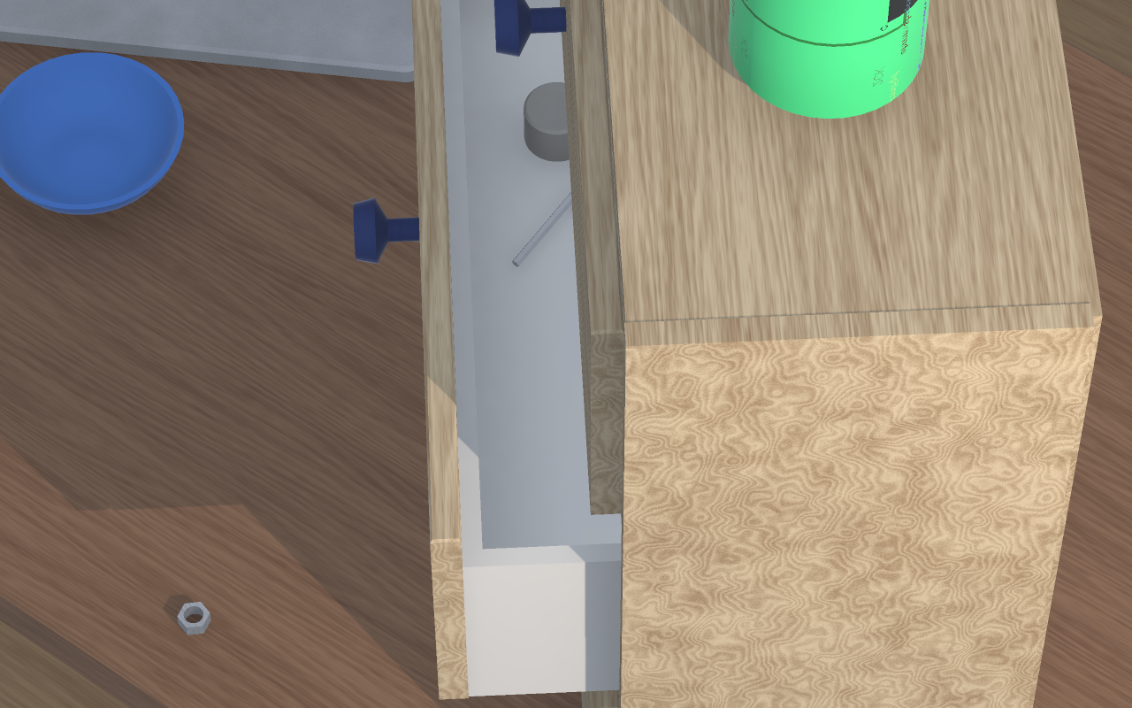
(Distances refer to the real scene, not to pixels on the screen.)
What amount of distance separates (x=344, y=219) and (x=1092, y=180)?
36.4 centimetres

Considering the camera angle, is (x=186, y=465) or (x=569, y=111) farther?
(x=186, y=465)

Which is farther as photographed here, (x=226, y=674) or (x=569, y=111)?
(x=226, y=674)

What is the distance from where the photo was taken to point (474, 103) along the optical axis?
1.858 meters

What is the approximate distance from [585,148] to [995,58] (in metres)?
0.155

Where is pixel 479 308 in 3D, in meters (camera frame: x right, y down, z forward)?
(-0.037, -0.020, 1.794)

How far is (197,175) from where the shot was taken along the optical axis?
2.021 m

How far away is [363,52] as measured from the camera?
2.049 meters

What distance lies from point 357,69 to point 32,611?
0.336m

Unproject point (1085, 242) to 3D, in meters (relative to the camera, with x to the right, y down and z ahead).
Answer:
(0.186, -0.040, 1.482)

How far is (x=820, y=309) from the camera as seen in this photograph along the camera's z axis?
146.6 cm

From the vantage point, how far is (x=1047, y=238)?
1.483 m

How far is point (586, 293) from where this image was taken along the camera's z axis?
1.506 metres

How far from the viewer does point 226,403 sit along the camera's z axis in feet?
6.383

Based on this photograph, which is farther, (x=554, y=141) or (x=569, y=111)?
(x=554, y=141)

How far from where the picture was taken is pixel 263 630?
1.875m

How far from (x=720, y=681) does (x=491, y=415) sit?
178 mm

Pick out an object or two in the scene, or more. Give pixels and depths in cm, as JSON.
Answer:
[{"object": "cylinder", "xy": [546, 122], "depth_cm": 182.4}]
